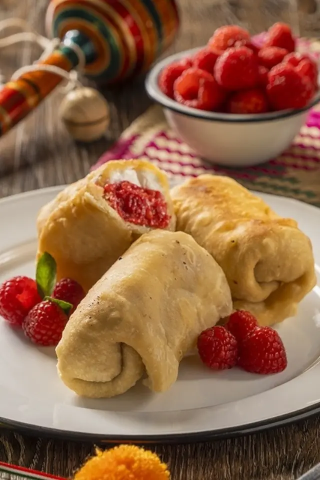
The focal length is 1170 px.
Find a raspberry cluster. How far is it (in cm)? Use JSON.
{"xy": [244, 73], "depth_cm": 65.7}
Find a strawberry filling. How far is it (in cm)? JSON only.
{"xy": [137, 204], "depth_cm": 54.6}
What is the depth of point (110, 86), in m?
0.84
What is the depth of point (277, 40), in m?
0.70
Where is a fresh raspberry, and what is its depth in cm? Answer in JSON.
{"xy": [198, 90], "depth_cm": 67.7}
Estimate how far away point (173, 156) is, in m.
0.72
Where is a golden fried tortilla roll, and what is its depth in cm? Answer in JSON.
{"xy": [143, 317], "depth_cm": 48.1}
